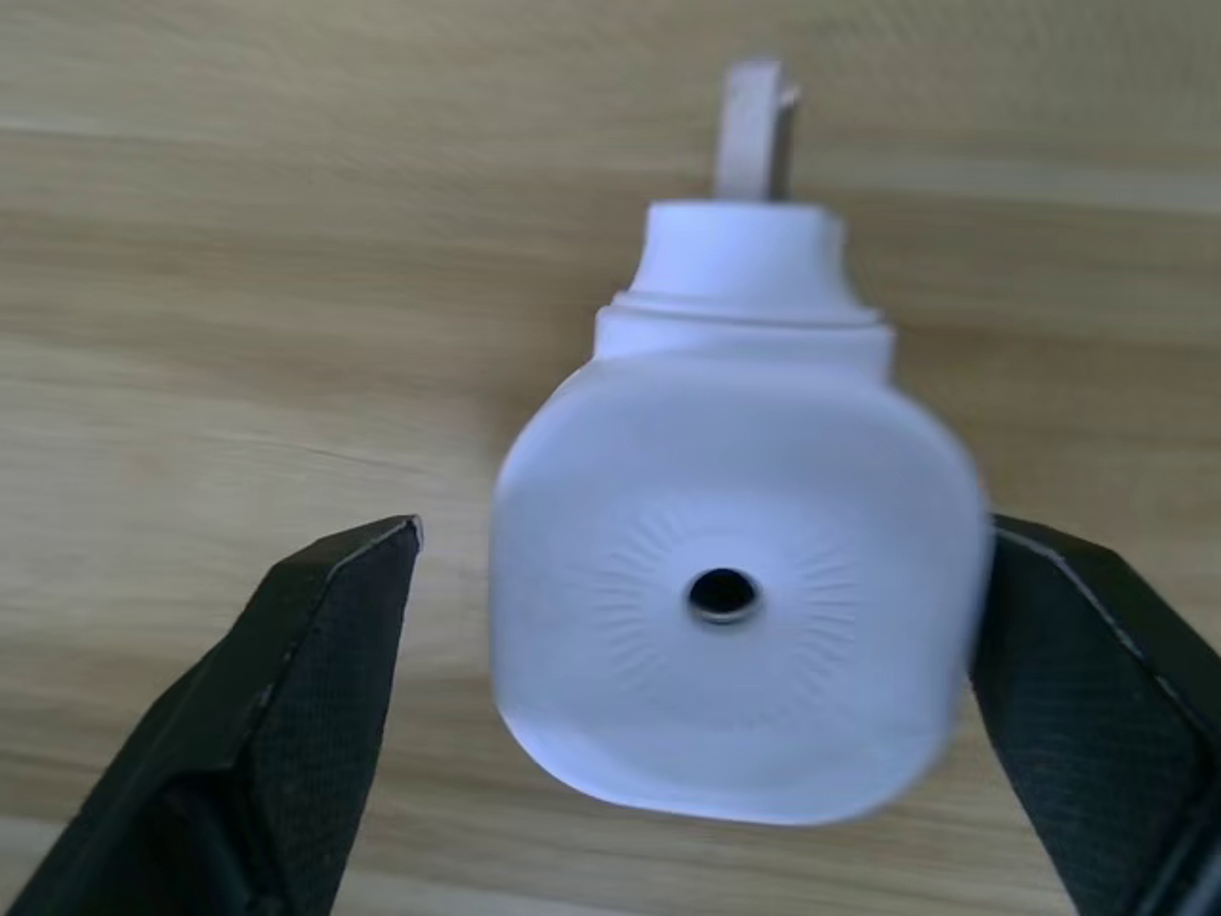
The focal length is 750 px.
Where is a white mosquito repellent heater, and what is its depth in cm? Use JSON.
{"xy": [745, 535], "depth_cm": 8.0}
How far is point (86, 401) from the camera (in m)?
0.129
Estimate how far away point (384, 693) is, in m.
0.089
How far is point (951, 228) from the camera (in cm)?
10.3
